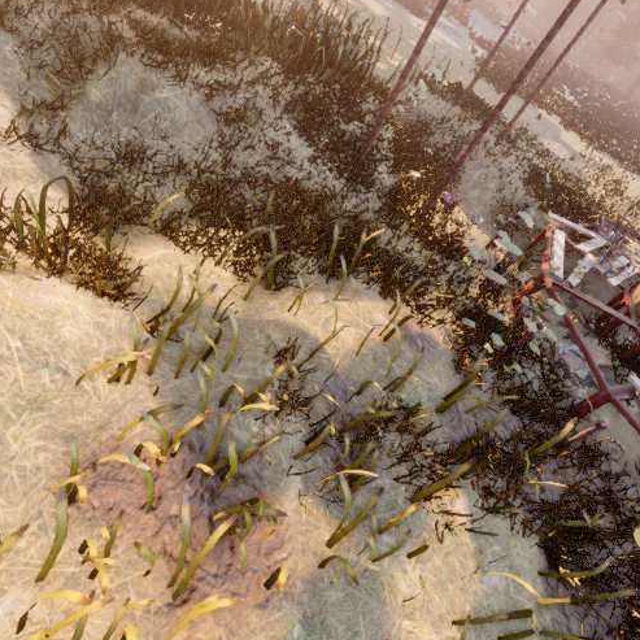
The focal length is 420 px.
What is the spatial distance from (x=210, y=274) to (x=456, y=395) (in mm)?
4291

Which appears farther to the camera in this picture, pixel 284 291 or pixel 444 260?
pixel 444 260

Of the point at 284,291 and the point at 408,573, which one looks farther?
the point at 284,291

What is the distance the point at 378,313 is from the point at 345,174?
4.43m

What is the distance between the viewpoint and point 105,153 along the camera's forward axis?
754 centimetres

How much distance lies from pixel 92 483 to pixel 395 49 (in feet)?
59.8

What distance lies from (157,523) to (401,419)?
3.41m

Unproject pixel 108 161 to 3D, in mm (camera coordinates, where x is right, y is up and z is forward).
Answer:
(-3777, 2839, 7524)

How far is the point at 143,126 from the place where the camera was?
25.7 feet

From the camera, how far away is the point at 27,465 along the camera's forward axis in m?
3.90

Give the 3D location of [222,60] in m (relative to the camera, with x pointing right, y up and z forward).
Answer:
(-2.07, 5.55, 8.91)

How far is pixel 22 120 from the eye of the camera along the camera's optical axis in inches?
270

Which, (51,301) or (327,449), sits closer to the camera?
(51,301)

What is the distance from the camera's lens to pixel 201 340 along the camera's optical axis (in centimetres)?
567

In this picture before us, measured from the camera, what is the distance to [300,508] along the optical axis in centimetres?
491

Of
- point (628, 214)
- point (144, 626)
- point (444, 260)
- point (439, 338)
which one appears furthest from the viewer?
point (628, 214)

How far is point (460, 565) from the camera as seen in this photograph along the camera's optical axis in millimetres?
5211

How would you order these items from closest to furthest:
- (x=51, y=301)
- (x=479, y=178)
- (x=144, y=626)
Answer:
(x=144, y=626) < (x=51, y=301) < (x=479, y=178)

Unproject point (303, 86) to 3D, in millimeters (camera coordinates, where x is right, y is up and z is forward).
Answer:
(-398, 5733, 10172)

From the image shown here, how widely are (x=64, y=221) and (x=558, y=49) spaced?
73530 mm

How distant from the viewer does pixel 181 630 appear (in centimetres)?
368

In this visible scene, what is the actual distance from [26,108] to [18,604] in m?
6.94

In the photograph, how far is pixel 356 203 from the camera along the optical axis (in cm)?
948
